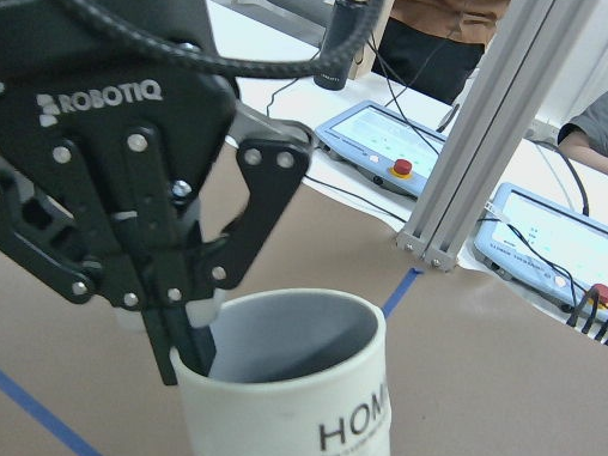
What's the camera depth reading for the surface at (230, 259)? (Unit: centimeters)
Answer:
18.7 cm
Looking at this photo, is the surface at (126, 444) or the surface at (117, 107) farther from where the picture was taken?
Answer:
the surface at (126, 444)
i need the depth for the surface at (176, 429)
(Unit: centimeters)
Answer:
40.0 cm
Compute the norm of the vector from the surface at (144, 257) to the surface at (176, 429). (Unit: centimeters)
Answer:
25.1 cm
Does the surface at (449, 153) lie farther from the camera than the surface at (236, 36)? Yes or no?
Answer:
no
